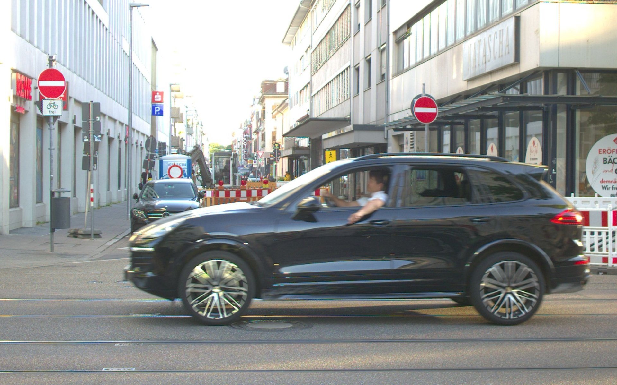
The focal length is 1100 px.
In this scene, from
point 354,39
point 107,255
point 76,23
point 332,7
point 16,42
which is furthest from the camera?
point 332,7

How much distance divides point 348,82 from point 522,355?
176 feet

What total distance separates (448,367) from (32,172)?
70.6ft

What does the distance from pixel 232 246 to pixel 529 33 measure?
14.7 metres

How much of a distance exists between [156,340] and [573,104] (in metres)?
15.1

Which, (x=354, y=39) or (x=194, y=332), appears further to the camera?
(x=354, y=39)

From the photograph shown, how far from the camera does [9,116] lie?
80.9ft

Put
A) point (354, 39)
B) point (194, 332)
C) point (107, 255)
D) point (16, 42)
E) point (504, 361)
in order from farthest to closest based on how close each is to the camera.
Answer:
point (354, 39), point (16, 42), point (107, 255), point (194, 332), point (504, 361)

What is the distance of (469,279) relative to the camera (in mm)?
10931

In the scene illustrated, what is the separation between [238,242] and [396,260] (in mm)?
1561

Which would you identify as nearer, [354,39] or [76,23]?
[76,23]

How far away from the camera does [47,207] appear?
96.0 ft

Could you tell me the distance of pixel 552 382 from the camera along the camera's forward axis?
321 inches

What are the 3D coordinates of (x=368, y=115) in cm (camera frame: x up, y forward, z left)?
(345, 5193, -291)

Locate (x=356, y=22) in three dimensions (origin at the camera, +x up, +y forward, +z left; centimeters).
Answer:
(863, 5759, -261)

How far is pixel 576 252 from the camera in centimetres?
1113

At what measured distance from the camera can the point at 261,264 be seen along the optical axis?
34.8ft

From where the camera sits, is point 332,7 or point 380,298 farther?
point 332,7

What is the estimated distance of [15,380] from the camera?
8.01m

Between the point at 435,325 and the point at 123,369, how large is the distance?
11.9 ft

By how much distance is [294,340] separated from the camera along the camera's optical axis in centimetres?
1008

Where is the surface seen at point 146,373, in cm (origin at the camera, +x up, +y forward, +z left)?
(-141, 843, 123)

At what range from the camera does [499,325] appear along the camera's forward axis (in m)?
11.1
